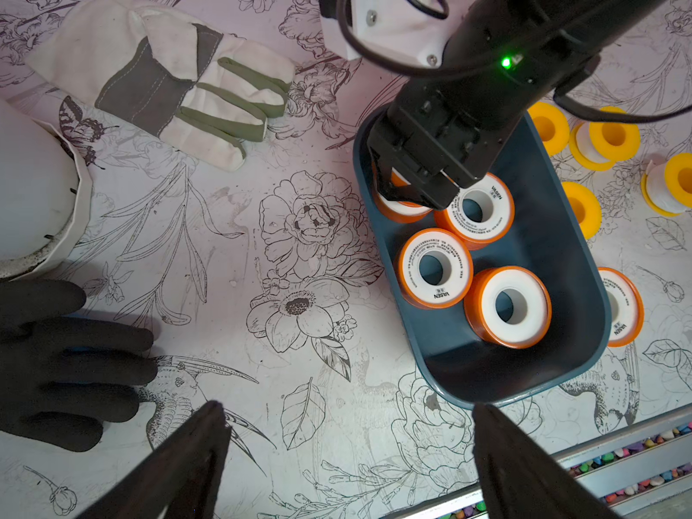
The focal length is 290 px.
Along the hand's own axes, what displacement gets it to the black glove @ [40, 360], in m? Left by 0.256m, down by 0.092m and forward by 0.114m
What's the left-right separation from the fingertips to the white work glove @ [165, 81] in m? Left by 0.201m
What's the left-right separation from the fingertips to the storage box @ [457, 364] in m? Right by 0.102m
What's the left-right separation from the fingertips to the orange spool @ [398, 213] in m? Right by 0.046m
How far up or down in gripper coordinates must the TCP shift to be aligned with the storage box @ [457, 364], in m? Down by 0.127m
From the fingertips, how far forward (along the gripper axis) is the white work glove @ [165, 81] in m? Roughly 0.298m
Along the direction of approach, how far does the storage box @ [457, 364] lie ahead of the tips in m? Roughly 0.144m
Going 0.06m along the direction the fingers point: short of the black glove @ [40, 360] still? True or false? True
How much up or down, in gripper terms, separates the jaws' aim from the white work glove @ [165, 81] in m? Up by 0.103m
